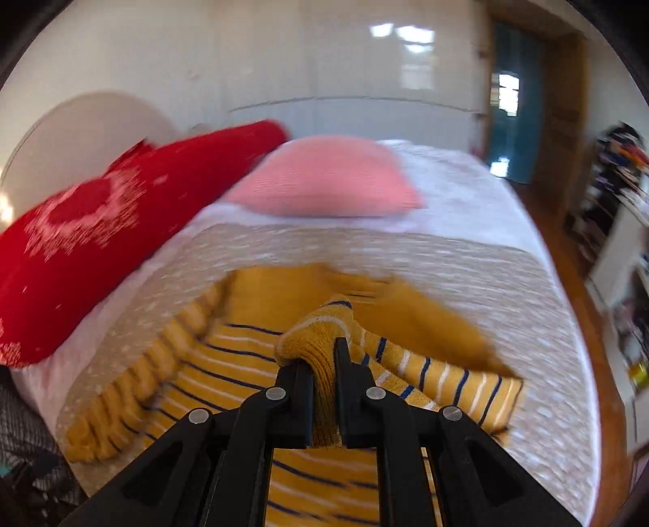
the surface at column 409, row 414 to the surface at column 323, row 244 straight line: 46 cm
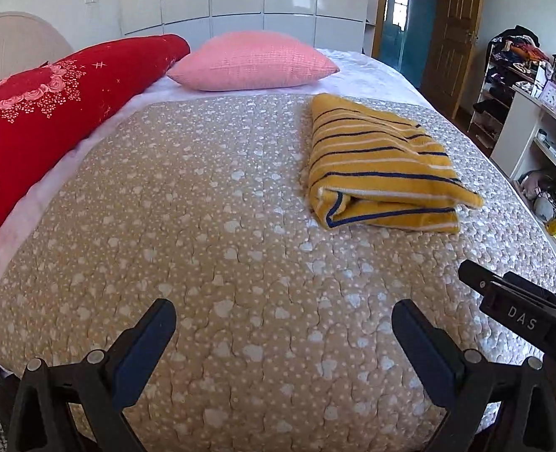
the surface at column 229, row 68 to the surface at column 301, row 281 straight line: 55 cm
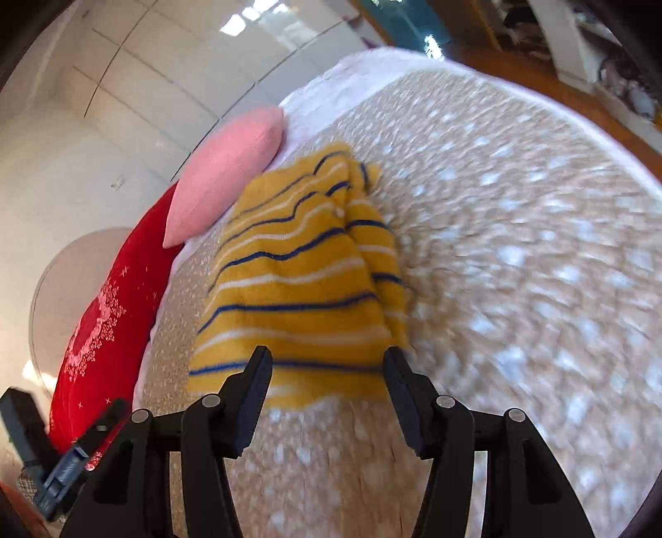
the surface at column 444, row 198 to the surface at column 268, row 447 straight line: 24 cm
